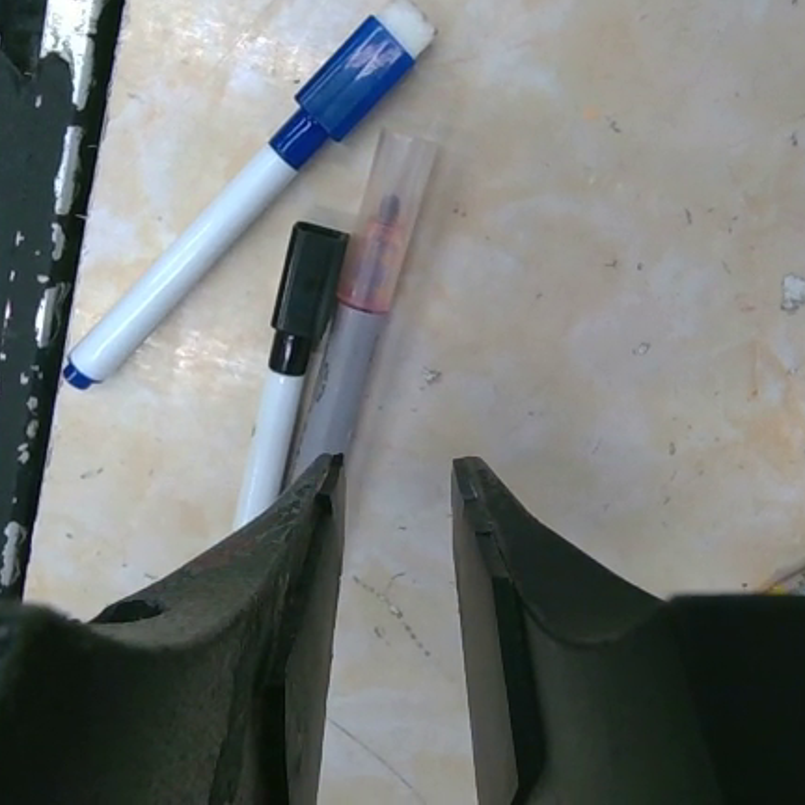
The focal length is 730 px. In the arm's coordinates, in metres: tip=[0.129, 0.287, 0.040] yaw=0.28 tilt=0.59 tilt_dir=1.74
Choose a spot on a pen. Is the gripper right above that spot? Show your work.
Pen: at (388, 41)
Where the gripper would land: (392, 408)
Offset right in the picture ≈ -0.002 m
Offset up in the picture ≈ 0.082 m
Picture right, in the arm's axes = (cos(yaw), sin(yaw)) = (cos(0.28), sin(0.28)) = (0.961, 0.276)
Picture up, in the arm's axes = (-sin(yaw), cos(yaw)) = (-0.276, 0.961)
Move = offset right · picture right + offset up · picture up = -0.002 · (0.961, 0.276) + 0.082 · (-0.276, 0.961) = (-0.025, 0.078) m
Target = tip + move = (0.129, 0.287) + (-0.025, 0.078) = (0.104, 0.365) m
Distance to move = √((-0.025)² + 0.078²) = 0.082 m
Lined up (within 0.02 m)? 0.082 ≥ 0.02, so no
